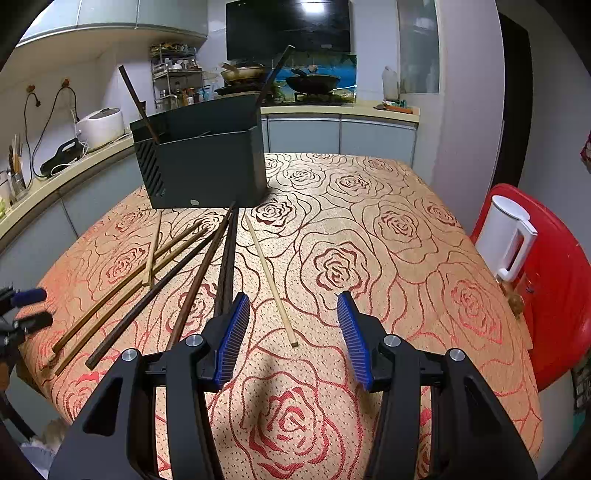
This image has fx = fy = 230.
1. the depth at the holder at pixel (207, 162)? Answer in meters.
0.291 m from the camera.
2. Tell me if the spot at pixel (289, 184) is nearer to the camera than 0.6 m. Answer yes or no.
yes
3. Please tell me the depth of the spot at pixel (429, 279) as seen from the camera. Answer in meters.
Its depth is about 0.199 m.
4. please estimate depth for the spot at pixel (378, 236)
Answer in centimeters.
Somewhere near 26.1 cm.
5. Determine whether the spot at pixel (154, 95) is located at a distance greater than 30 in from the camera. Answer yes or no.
yes
